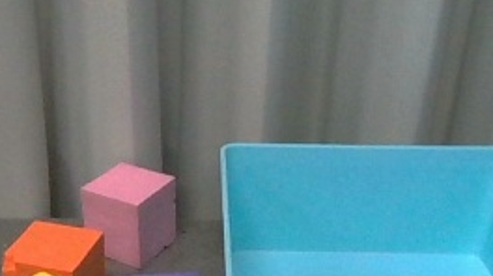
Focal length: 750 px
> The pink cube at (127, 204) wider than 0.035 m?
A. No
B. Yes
B
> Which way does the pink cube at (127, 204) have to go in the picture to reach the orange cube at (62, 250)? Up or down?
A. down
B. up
A
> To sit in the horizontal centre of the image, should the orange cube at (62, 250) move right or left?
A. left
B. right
B
